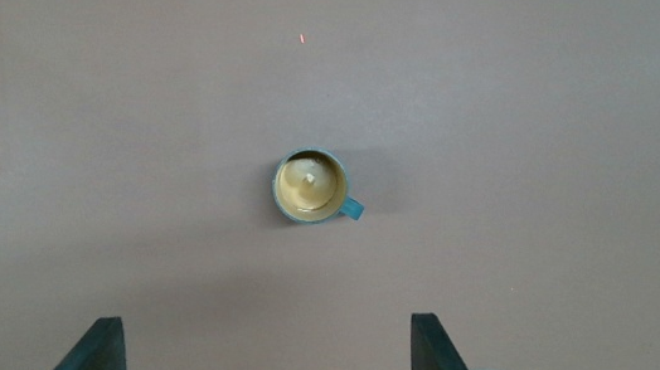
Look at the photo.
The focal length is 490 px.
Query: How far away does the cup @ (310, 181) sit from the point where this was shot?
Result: Roughly 0.616m.
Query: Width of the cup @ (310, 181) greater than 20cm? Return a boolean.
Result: False
